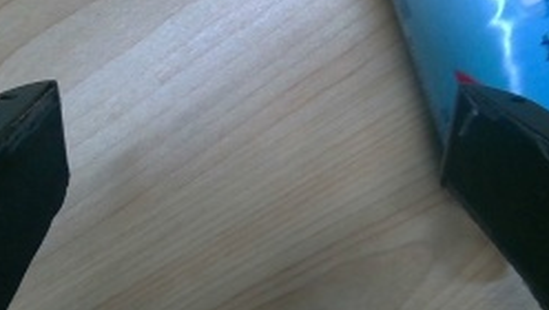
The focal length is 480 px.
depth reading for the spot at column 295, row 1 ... 14.9 centimetres
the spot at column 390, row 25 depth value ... 15.4 centimetres
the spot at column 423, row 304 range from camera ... 15.3 centimetres
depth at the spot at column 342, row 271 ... 15.0 centimetres
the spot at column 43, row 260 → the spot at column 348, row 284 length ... 9.0 centimetres
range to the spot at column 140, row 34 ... 14.1 centimetres
